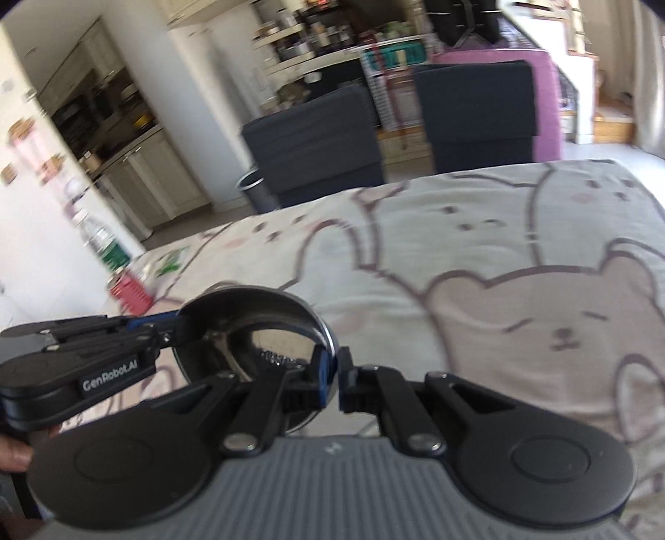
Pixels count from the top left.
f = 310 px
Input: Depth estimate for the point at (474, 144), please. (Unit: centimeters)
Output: Approximately 83.6 cm.
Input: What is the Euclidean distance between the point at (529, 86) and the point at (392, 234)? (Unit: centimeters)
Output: Approximately 70.7 cm.
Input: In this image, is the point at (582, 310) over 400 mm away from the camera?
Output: Nope.
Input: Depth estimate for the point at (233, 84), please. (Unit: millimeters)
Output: Approximately 1968 mm.
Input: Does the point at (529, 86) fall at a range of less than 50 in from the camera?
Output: Yep.
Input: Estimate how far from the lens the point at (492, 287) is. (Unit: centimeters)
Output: Approximately 33.2 cm.
